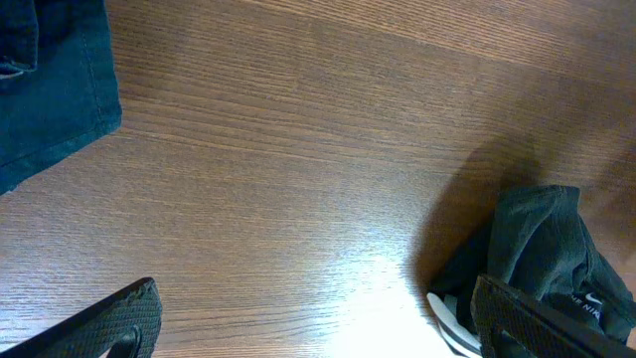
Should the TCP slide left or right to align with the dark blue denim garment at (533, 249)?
Right.
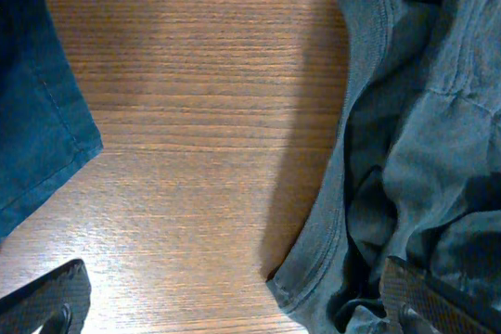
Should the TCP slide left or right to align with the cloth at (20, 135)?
Left.
